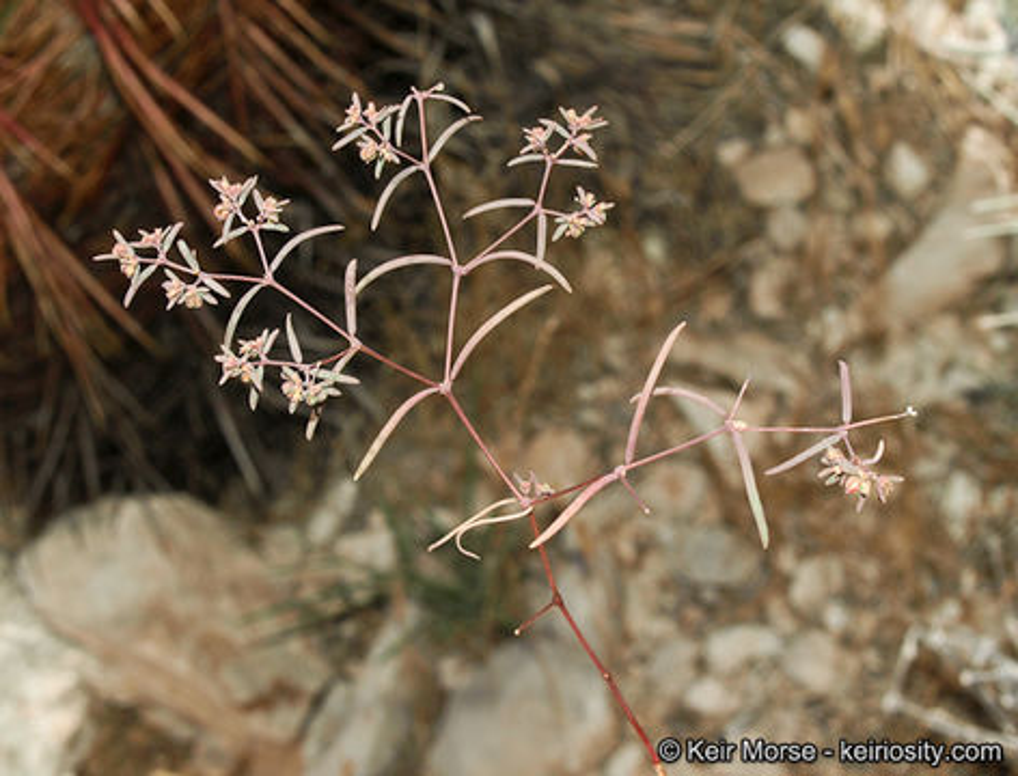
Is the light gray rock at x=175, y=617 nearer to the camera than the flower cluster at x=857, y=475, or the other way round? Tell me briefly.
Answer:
That would be the flower cluster.
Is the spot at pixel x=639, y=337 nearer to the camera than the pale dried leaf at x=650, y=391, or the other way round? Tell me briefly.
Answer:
That would be the pale dried leaf at x=650, y=391.
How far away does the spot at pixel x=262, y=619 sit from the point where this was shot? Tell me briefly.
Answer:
It's 0.539m away.
